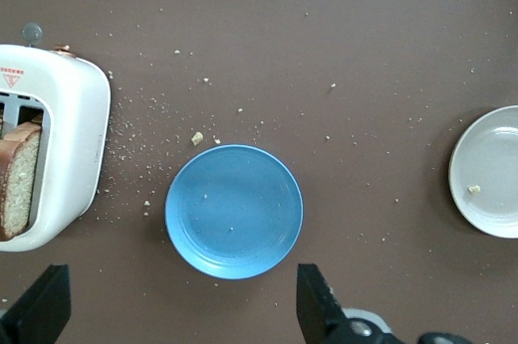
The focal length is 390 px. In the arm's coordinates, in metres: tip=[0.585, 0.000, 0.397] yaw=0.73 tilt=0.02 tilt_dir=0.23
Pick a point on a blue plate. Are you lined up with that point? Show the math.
Blue plate: at (235, 201)
Spot straight below the gripper: (198, 142)
Offset right in the picture ≈ 0.053 m
Offset up in the picture ≈ -0.088 m
Picture right, in the arm's axes = (cos(yaw), sin(yaw)) = (cos(0.73), sin(0.73)) = (0.745, 0.667)
Picture up, in the arm's axes = (-sin(yaw), cos(yaw)) = (-0.667, 0.745)
Move = offset right × picture right + offset up × picture up = 0.053 × (0.745, 0.667) + (-0.088) × (-0.667, 0.745) = (0.098, -0.030) m
Target = tip + move = (0.585, 0.000) + (0.098, -0.030) = (0.683, -0.030) m
Distance to move = √(0.098² + (-0.030)²) = 0.102 m
Lined up (within 0.02 m)? 0.102 ≥ 0.02, so no
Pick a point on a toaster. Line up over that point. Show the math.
Toaster: at (29, 82)
Spot straight below the gripper: (198, 142)
Offset right in the picture ≈ -0.169 m
Offset up in the picture ≈ 0.090 m
Picture right, in the arm's axes = (cos(yaw), sin(yaw)) = (cos(0.73), sin(0.73)) = (0.745, 0.667)
Picture up, in the arm's axes = (-sin(yaw), cos(yaw)) = (-0.667, 0.745)
Move = offset right × picture right + offset up × picture up = -0.169 × (0.745, 0.667) + 0.090 × (-0.667, 0.745) = (-0.186, -0.046) m
Target = tip + move = (0.585, 0.000) + (-0.186, -0.046) = (0.399, -0.046) m
Distance to move = √((-0.186)² + (-0.046)²) = 0.192 m
Lined up already (within 0.02 m)? 0.192 ≥ 0.02, so no
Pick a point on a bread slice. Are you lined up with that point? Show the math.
Bread slice: at (13, 156)
Spot straight below the gripper: (198, 142)
Offset right in the picture ≈ -0.163 m
Offset up in the picture ≈ 0.021 m, after correcting for the viewing angle (in raw pixels, the point is below the landing spot)
Picture right, in the arm's axes = (cos(yaw), sin(yaw)) = (cos(0.73), sin(0.73)) = (0.745, 0.667)
Picture up, in the arm's axes = (-sin(yaw), cos(yaw)) = (-0.667, 0.745)
Move = offset right × picture right + offset up × picture up = -0.163 × (0.745, 0.667) + 0.021 × (-0.667, 0.745) = (-0.135, -0.093) m
Target = tip + move = (0.585, 0.000) + (-0.135, -0.093) = (0.450, -0.093) m
Distance to move = √((-0.135)² + (-0.093)²) = 0.164 m
Lined up (within 0.02 m)? 0.164 ≥ 0.02, so no
